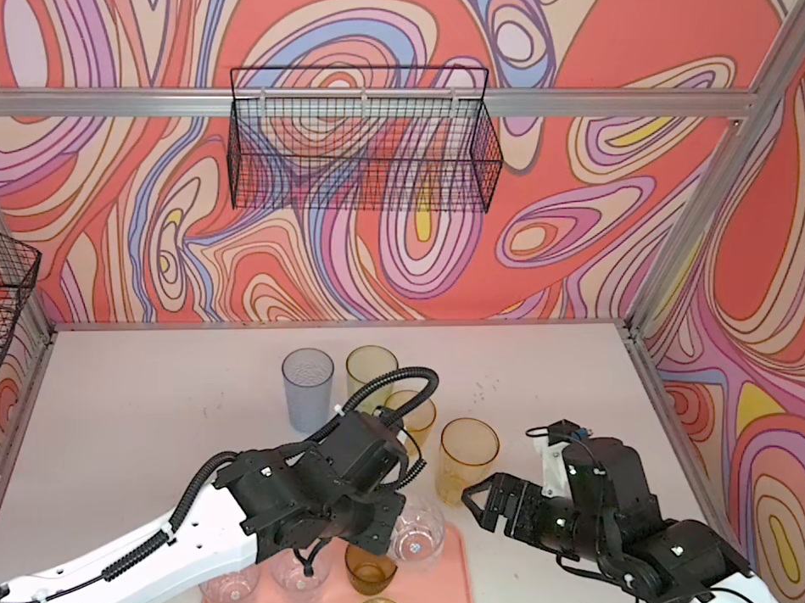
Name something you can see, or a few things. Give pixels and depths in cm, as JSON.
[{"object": "tall pale blue cup", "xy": [307, 372], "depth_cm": 104.4}]
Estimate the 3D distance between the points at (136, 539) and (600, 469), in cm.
41.7
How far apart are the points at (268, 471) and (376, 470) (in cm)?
10.1
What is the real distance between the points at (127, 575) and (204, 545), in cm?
5.8
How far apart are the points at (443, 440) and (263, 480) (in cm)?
45.0
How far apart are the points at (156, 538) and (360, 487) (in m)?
0.190
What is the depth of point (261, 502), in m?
0.494
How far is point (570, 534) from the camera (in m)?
0.648
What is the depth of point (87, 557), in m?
0.456
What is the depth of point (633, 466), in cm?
57.6
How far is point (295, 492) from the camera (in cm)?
52.2
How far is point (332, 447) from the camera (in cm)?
55.5
